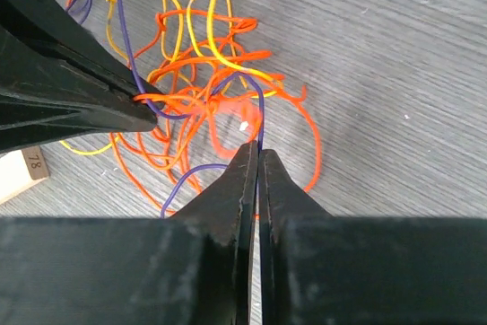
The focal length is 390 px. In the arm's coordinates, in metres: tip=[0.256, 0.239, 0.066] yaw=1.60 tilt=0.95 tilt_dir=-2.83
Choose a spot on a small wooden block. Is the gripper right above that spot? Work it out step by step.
Small wooden block: at (18, 171)
Where the gripper would land: (296, 146)
Offset right in the image ≈ -0.185 m
Offset up in the image ≈ -0.022 m
Image right, in the arm's axes = (cos(yaw), sin(yaw)) = (cos(1.60), sin(1.60)) = (-0.029, 1.000)
Image up, in the arm's axes = (-sin(yaw), cos(yaw)) = (-1.000, -0.029)
Move = offset right · image right + offset up · image up = -0.185 · (-0.029, 1.000) + (-0.022) · (-1.000, -0.029) = (0.027, -0.184) m
New position = tip + move = (0.256, 0.239) + (0.027, -0.184) = (0.283, 0.055) m
Length of the move = √(0.027² + (-0.184)²) = 0.186 m
Lined up (within 0.02 m)? 0.186 ≥ 0.02, so no
